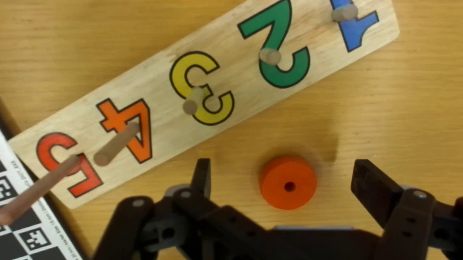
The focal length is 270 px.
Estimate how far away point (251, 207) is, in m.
0.185
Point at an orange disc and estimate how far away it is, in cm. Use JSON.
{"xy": [288, 176], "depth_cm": 16.6}
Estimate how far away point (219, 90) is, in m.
0.143
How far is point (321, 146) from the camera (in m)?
0.171
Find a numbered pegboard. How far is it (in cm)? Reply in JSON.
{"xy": [224, 77], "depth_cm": 14.0}
